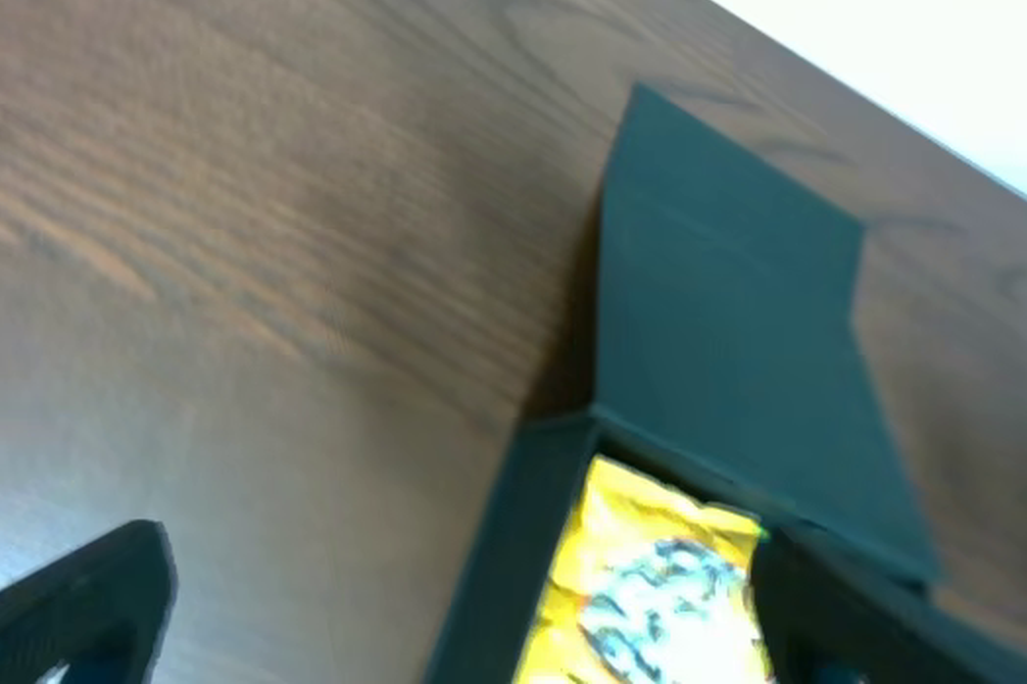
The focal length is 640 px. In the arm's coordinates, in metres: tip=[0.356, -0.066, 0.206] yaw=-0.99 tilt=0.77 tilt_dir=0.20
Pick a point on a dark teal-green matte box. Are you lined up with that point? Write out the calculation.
Dark teal-green matte box: at (732, 408)
Going straight down, the gripper lands at: (292, 509)
Offset right in the image ~ 0.195 m
Offset up in the image ~ 0.049 m
Image right, in the arm's axes = (cos(yaw), sin(yaw)) = (cos(-0.99), sin(-0.99)) = (0.549, -0.836)
Image up, in the arm's axes = (-sin(yaw), cos(yaw)) = (0.836, 0.549)
Move = offset right * image right + offset up * image up = 0.195 * (0.549, -0.836) + 0.049 * (0.836, 0.549) = (0.148, -0.136) m
Target = tip + move = (0.356, -0.066) + (0.148, -0.136) = (0.504, -0.202) m
Length of the move = sqrt(0.148**2 + (-0.136)**2) = 0.201 m
Lined up (within 0.02 m)? 0.201 >= 0.02, so no
